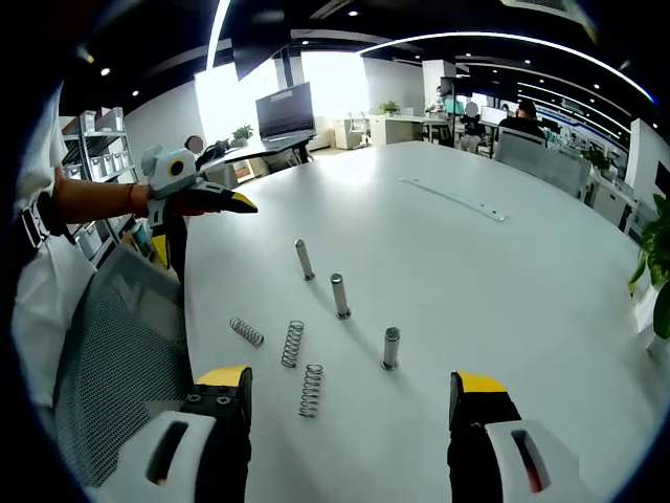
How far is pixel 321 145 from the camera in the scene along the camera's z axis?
161.85 inches

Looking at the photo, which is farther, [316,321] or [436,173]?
[436,173]

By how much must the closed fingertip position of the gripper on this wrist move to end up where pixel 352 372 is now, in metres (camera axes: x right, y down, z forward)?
(0.002, 0.038, 0.070)

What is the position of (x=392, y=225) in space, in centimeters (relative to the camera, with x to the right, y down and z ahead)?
(8.2, -7.4, 38.3)

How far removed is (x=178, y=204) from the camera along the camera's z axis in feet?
0.866

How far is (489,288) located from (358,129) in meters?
4.389

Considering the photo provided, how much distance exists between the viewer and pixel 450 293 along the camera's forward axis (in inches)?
9.95

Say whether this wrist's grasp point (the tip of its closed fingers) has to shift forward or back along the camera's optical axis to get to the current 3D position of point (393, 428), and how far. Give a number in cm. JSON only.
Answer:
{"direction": "forward", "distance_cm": 2.4}

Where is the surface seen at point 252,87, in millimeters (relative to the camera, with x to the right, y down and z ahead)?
(-1633, -3169, 2695)

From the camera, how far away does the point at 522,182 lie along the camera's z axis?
552 mm

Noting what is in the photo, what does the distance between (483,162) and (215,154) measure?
2.624 meters

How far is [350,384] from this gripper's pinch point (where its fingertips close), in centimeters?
7.6

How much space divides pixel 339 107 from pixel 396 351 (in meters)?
4.876

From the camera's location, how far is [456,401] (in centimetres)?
11.0

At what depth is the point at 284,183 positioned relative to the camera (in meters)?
0.637

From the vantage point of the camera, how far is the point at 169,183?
0.739ft

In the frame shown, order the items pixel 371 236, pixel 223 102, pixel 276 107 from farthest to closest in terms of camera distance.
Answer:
pixel 223 102 > pixel 276 107 > pixel 371 236

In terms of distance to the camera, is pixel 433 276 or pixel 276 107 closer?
pixel 433 276

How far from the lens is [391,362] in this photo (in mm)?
187

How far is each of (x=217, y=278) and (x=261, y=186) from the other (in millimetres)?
448

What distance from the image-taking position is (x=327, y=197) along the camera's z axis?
1.662 feet

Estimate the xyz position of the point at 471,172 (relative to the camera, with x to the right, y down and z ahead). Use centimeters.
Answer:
(41.8, -31.6, 60.4)

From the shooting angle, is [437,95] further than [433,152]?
Yes

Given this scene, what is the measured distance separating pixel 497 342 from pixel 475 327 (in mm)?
32

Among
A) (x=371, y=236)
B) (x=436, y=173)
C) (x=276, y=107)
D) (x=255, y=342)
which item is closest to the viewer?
(x=255, y=342)

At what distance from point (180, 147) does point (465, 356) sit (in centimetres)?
431.2

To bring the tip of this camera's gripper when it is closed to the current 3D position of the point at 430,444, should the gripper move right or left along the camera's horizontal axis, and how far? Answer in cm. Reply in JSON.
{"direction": "right", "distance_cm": 6.7}
